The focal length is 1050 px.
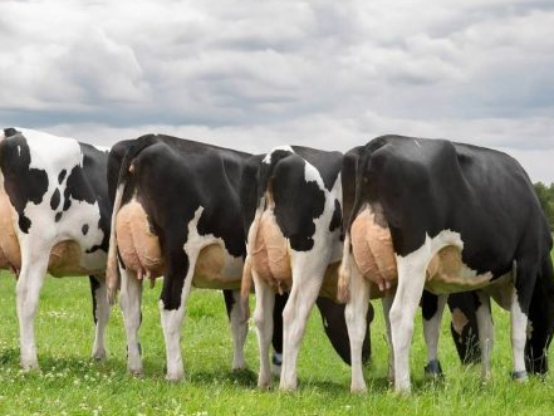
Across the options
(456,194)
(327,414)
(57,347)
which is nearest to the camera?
(327,414)

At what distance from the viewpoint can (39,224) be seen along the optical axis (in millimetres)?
14223

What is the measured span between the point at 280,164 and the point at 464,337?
4327 mm

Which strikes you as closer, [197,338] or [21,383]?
[21,383]

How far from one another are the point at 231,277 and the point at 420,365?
4088 millimetres

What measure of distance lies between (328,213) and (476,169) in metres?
1.99

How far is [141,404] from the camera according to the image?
11.0m

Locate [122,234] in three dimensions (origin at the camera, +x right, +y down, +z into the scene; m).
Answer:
(-2.05, 0.35, 13.91)

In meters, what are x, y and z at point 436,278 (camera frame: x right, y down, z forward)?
(1.95, 0.86, 12.79)

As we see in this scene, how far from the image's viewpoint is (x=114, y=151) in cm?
1439

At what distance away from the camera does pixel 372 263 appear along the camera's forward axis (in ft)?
40.9

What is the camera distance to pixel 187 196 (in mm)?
13759

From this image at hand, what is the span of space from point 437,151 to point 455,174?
1.16 feet

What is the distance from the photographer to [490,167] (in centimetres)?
1366

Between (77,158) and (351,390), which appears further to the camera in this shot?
(77,158)

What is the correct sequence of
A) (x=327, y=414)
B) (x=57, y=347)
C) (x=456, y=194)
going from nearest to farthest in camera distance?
(x=327, y=414)
(x=456, y=194)
(x=57, y=347)

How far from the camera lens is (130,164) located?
45.8ft

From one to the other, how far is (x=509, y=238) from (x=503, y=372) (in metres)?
2.87

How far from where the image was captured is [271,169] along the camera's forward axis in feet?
43.3

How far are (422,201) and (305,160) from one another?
1.75 meters

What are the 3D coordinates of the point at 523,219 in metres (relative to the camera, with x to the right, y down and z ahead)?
(3.23, 0.15, 13.74)

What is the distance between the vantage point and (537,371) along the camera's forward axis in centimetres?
1512

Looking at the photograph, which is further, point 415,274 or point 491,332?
point 491,332
